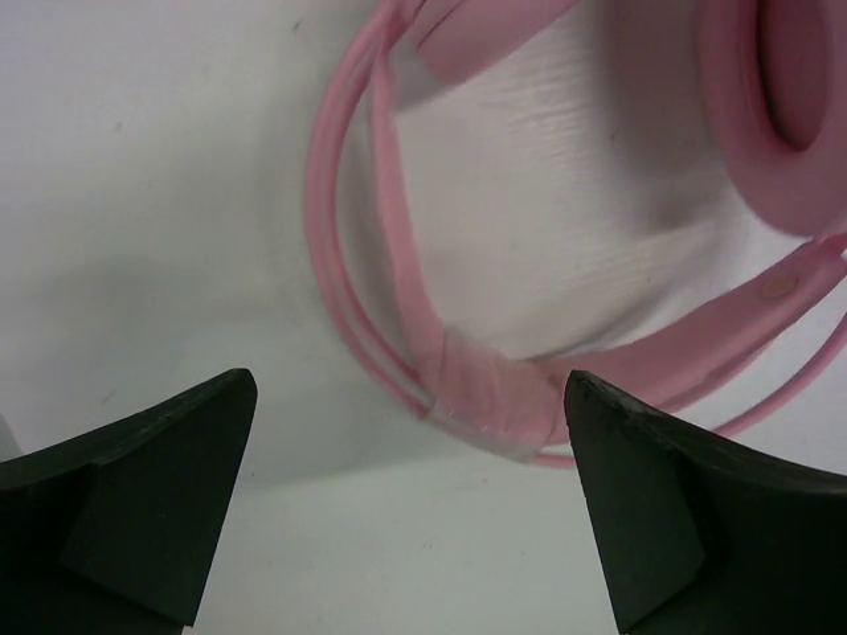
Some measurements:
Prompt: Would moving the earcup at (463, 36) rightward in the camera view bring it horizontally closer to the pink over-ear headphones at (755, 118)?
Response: Yes

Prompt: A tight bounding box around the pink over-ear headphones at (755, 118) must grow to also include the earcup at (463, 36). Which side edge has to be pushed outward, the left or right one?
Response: Left

